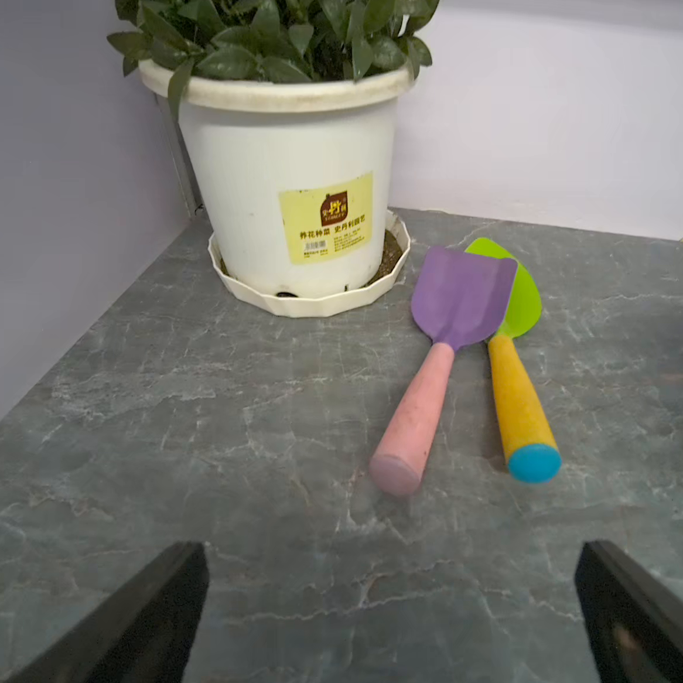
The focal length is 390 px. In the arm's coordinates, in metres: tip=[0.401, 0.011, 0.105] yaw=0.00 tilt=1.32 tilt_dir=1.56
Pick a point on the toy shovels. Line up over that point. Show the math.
Toy shovels: at (463, 295)
Where the gripper would land: (369, 663)
Gap right in the picture ≈ 0.066 m
Gap up in the picture ≈ 0.209 m
Picture right, in the arm's axes = (cos(yaw), sin(yaw)) = (cos(0.00), sin(0.00)) = (1.000, 0.000)
Picture up, in the arm's axes = (-sin(yaw), cos(yaw)) = (0.000, 1.000)
Move = gap right · picture right + gap up · picture up = 0.066 · (1.000, 0.000) + 0.209 · (0.000, 1.000) = (0.066, 0.209) m
Goal = tip + move = (0.401, 0.011) + (0.066, 0.209) = (0.467, 0.220) m
Length of the move = √(0.066² + 0.209²) = 0.219 m
Lined up to begin with (within 0.02 m)? 0.219 ≥ 0.02, so no
